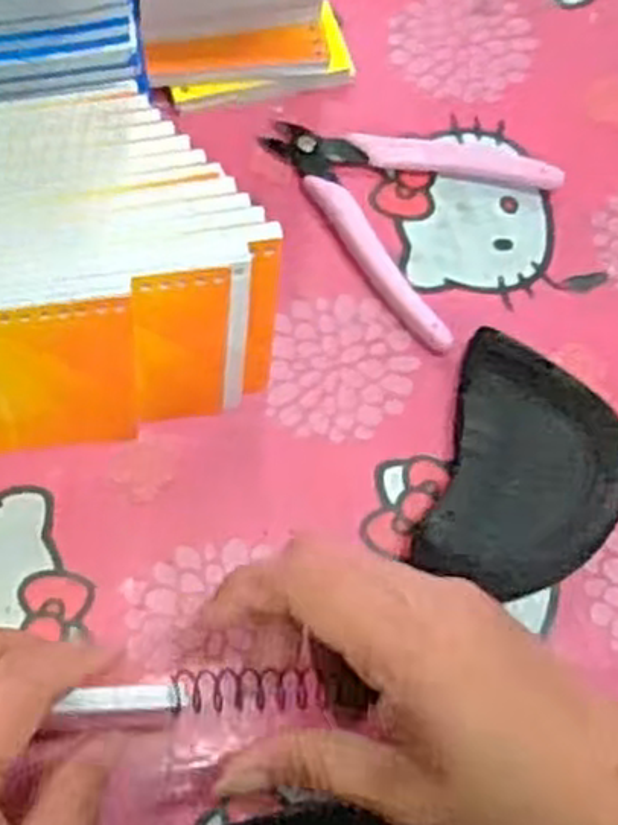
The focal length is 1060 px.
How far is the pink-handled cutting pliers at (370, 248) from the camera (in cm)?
45.0
